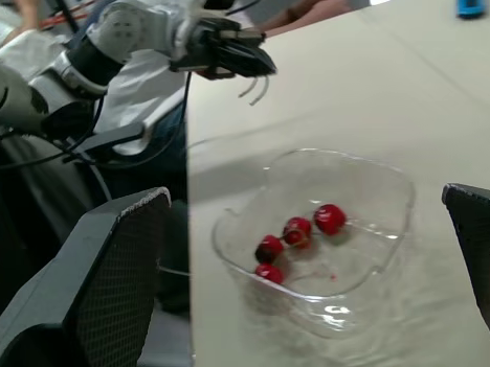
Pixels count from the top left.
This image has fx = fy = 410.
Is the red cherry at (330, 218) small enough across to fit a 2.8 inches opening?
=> Yes
